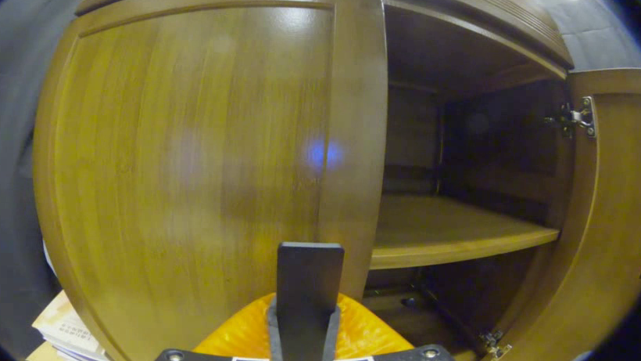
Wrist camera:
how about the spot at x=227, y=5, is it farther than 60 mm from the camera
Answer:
Yep
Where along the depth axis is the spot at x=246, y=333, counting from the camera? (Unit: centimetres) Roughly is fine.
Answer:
About 9 cm.
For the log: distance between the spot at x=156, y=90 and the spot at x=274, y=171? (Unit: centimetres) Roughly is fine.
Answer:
Best guess: 10 cm.
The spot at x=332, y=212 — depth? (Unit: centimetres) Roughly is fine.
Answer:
Estimated at 14 cm.
